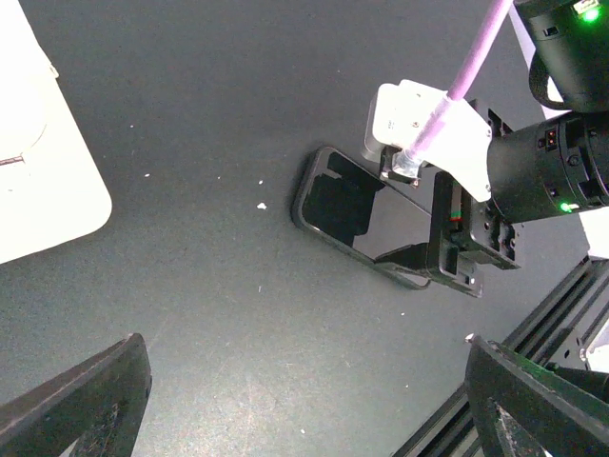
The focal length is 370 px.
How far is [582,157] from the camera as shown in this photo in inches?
7.38

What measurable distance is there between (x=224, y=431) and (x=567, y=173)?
0.810ft

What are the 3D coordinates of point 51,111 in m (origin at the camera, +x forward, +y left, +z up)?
(0.202, 0.139, 0.065)

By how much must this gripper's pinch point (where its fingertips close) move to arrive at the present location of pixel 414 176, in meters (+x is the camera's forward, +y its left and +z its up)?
(0.114, -0.061, 0.064)

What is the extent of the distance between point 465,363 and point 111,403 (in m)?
0.364

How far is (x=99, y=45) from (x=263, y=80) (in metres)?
0.113

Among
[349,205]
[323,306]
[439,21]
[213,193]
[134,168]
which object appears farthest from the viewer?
[439,21]

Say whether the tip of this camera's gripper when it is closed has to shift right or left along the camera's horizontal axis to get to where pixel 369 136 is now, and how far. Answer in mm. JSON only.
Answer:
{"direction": "right", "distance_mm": 36}

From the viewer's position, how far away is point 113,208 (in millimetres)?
219

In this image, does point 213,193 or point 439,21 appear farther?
point 439,21

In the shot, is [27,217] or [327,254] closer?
[27,217]

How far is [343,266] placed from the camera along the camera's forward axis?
11.96 inches

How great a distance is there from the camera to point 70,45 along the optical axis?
0.220m

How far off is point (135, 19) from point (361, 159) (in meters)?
0.200

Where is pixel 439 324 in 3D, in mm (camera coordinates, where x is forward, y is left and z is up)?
(355, -128, -89)

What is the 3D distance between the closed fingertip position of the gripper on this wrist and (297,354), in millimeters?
181

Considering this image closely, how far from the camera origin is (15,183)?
18.8 centimetres

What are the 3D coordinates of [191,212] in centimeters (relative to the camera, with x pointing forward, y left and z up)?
(24.4, 7.4, 1.2)

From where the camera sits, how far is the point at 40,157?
196 mm

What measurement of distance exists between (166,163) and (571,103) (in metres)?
0.225

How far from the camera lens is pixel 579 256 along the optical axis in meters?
0.547

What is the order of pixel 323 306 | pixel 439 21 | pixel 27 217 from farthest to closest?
pixel 439 21 → pixel 323 306 → pixel 27 217

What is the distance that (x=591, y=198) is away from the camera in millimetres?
191

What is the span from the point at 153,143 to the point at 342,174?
149 mm

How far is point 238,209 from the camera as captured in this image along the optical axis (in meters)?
0.262

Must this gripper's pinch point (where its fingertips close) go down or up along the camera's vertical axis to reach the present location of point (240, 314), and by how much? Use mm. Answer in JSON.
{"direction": "down", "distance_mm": 23}

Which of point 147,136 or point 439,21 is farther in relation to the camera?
point 439,21
